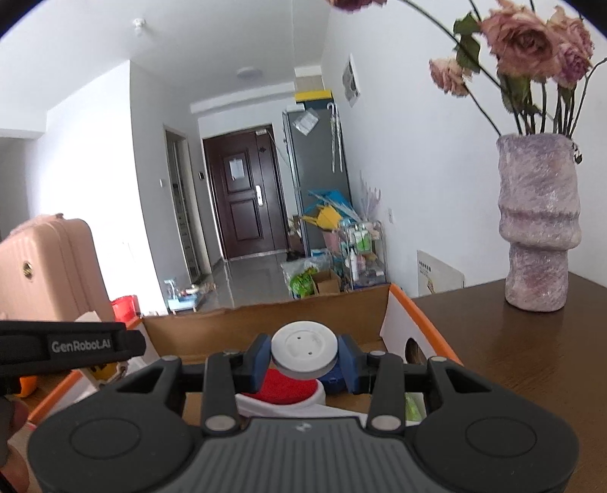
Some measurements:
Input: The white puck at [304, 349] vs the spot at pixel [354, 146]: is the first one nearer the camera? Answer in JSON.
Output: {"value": true}
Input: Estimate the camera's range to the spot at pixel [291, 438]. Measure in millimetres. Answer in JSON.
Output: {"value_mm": 51}
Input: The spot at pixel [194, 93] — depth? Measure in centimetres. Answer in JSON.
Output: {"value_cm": 326.4}
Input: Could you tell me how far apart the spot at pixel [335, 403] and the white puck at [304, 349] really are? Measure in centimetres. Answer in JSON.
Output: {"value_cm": 13.3}
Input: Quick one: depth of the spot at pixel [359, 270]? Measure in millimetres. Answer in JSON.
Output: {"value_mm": 1884}
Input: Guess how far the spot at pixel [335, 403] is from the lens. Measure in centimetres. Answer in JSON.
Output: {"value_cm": 23.9}
